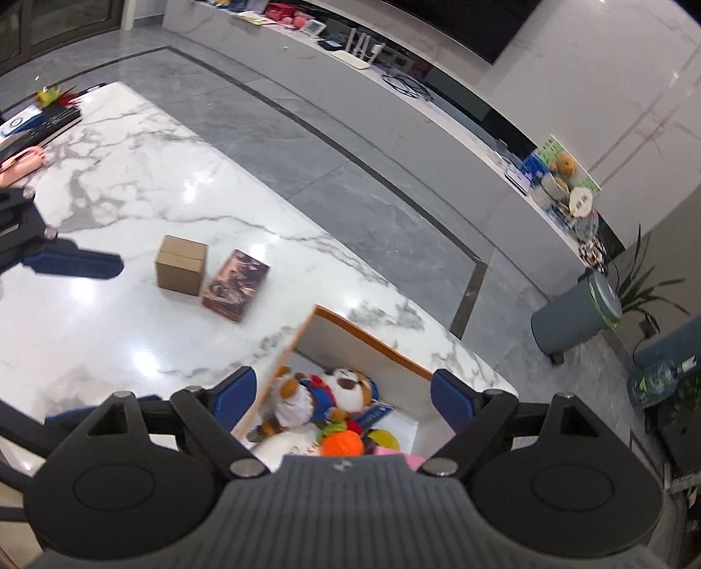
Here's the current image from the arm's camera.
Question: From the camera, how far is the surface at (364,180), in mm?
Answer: Close to 1364 millimeters.

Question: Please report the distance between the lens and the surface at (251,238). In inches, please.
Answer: Looks like 19.0 inches.

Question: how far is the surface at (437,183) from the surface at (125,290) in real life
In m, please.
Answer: Somewhere around 1.470 meters.

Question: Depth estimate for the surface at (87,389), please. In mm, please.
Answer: It's about 283 millimeters away.

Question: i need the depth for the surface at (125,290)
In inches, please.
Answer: 14.2 inches.

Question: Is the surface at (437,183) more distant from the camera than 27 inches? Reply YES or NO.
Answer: YES

